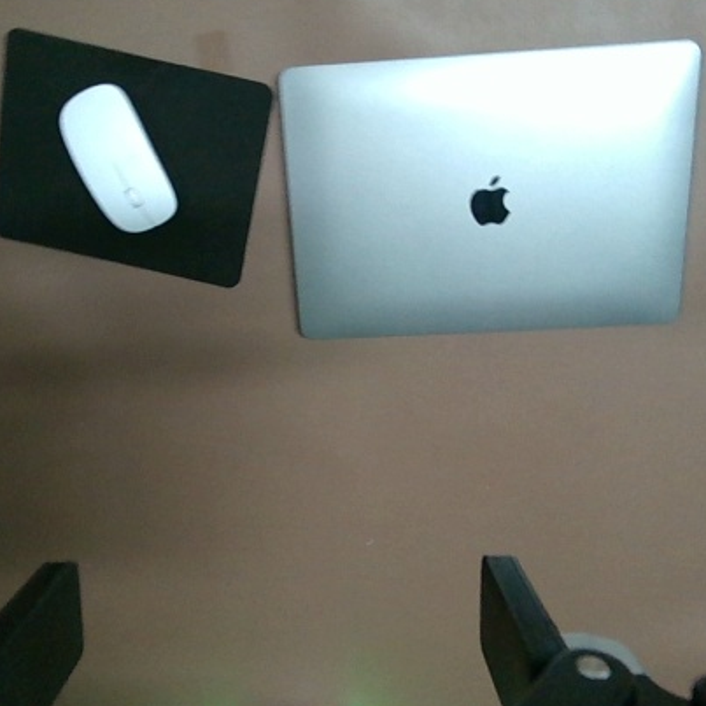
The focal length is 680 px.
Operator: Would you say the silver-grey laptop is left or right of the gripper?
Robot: The silver-grey laptop lies to the gripper's right.
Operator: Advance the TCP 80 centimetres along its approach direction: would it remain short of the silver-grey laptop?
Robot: nope
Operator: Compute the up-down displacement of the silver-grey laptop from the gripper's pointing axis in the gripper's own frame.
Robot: The end-effector-frame vertical offset from the gripper line to the silver-grey laptop comes out to 12.7 centimetres up.
